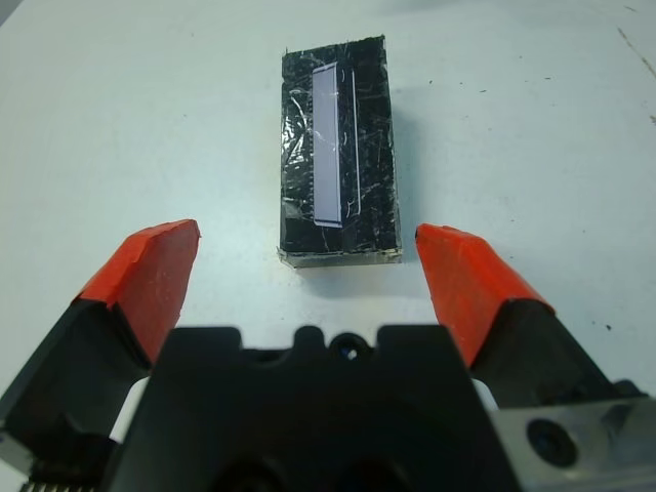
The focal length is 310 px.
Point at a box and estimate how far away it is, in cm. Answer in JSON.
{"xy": [338, 176], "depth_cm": 14.4}
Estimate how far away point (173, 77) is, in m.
0.257
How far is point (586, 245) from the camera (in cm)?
13.9
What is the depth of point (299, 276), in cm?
16.5
